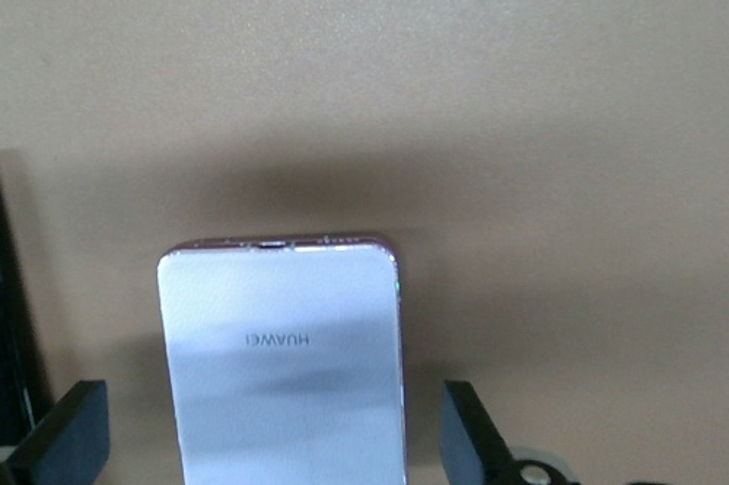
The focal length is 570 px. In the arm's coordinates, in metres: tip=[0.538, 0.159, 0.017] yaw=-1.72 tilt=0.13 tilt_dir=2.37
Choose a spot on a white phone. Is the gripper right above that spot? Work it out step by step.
White phone: pixel (282, 326)
Where the gripper would land: (280, 375)
Offset right in the image ~ 0.001 m
Offset up in the image ~ 0.015 m
Image right, in the arm's axes = (cos(yaw), sin(yaw)) = (cos(-1.72), sin(-1.72)) = (-0.149, -0.989)
Image up, in the arm's axes = (-sin(yaw), cos(yaw)) = (0.989, -0.149)
Move = offset right * image right + offset up * image up = 0.001 * (-0.149, -0.989) + 0.015 * (0.989, -0.149) = (0.015, -0.003) m
Goal = tip + move = (0.538, 0.159) + (0.015, -0.003) = (0.553, 0.156) m
Length of the move = sqrt(0.015**2 + (-0.003)**2) = 0.015 m
Lined up (within 0.02 m)? 0.015 < 0.02, so yes
